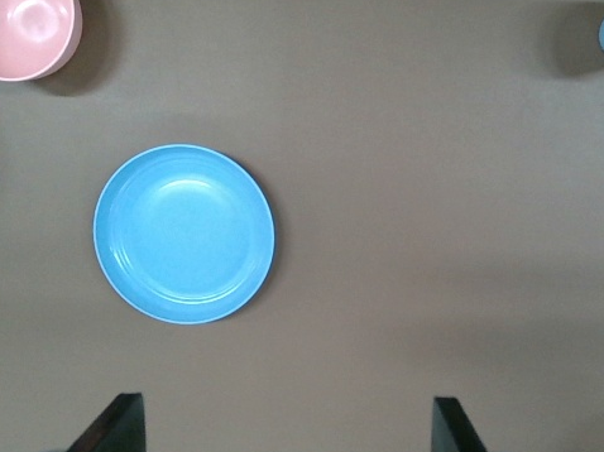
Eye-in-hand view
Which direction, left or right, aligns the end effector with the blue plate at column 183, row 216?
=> Left.
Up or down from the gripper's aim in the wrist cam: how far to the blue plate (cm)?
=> Up by 3.1 centimeters.
